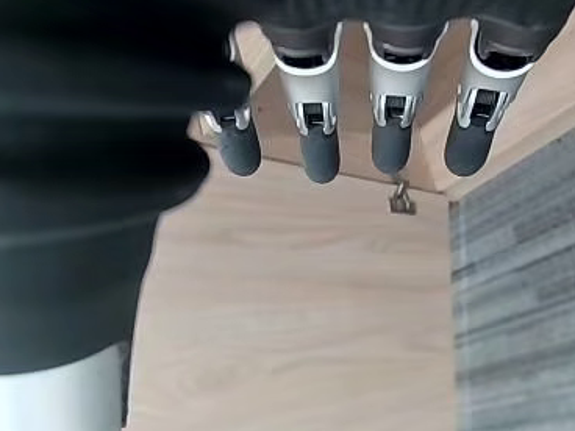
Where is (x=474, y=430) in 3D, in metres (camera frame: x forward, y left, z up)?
(0.754, -0.302, -0.346)

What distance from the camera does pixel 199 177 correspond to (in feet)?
0.23

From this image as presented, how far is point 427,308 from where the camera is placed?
71.8 centimetres

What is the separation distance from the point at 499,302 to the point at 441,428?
0.21 metres

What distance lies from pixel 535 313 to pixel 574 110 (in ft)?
0.91

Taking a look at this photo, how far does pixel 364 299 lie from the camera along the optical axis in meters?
0.64

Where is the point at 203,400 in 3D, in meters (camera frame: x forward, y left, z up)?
(0.478, 0.084, -0.186)

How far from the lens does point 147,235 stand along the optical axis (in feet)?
0.22

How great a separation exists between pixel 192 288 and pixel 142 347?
0.07m

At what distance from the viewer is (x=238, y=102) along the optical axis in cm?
7.2

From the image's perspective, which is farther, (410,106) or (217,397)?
(217,397)

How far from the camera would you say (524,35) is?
11.0cm

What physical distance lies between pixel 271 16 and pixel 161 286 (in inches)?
16.77

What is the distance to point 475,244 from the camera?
772mm

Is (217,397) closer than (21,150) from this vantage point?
No

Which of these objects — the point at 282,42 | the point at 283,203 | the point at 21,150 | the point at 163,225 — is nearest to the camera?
the point at 21,150

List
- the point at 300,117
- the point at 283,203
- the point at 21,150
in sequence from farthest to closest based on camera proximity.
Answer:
the point at 283,203, the point at 300,117, the point at 21,150

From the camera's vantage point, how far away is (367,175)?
67.8cm

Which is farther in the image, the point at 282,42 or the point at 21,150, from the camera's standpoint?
the point at 282,42

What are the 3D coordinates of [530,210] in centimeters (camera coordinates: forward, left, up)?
(71.0, -35.1, 0.7)

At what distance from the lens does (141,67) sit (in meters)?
0.05

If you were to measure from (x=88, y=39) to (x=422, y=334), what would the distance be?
715mm

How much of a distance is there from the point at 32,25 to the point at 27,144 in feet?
0.03
